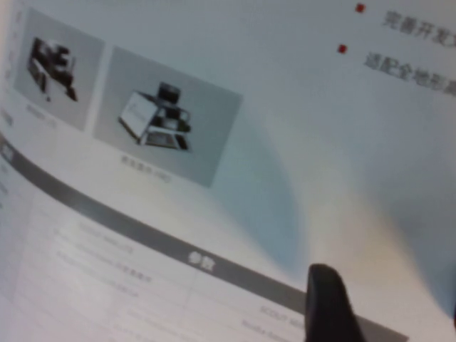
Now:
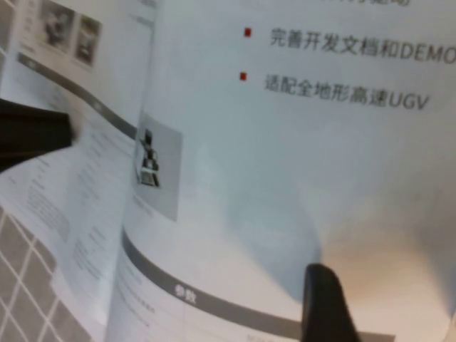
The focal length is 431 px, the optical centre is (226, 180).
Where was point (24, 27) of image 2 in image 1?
out of view
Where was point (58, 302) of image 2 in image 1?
out of view
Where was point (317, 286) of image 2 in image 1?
on the gripper
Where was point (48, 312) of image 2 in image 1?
out of view
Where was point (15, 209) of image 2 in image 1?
out of view
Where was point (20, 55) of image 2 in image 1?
out of view
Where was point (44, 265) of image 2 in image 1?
out of view
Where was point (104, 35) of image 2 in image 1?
out of view
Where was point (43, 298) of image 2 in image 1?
out of view
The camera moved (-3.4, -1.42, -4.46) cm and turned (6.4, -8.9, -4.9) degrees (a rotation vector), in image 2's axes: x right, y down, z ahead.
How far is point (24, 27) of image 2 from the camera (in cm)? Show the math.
Same point in image 1: out of view, so can't triangulate
Depth by eye ≈ 34.9 cm
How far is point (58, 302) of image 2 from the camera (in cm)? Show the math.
Same point in image 1: out of view, so can't triangulate
Depth by eye ≈ 35.4 cm
